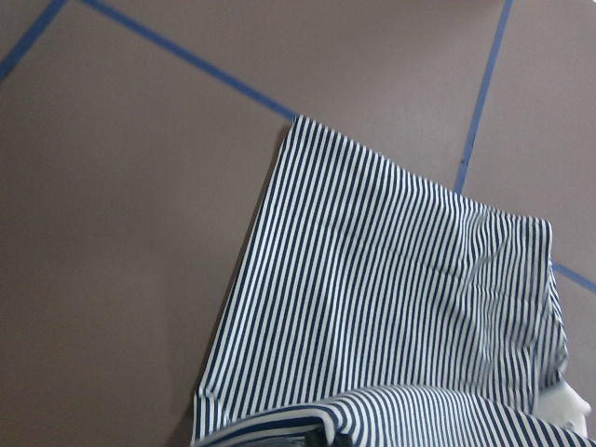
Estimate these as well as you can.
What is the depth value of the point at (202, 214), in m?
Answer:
0.357
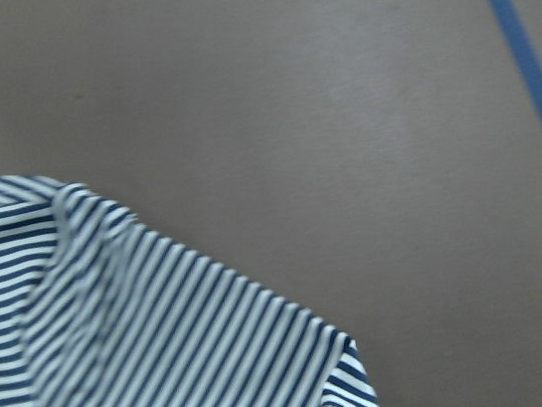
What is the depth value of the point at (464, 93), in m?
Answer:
0.212
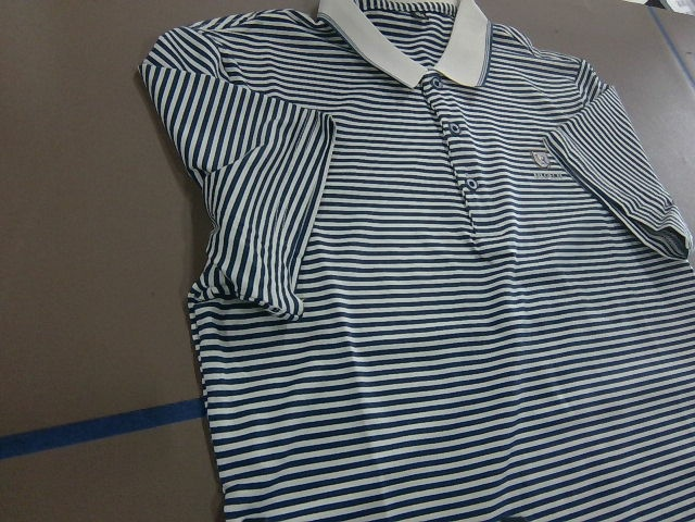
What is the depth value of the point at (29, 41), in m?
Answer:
0.315
